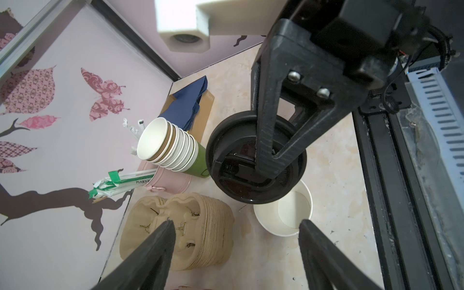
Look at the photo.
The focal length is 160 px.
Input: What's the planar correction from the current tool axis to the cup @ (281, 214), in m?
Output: right by 0.094, then down by 0.183
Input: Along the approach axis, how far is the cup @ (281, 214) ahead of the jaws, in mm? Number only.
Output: 161
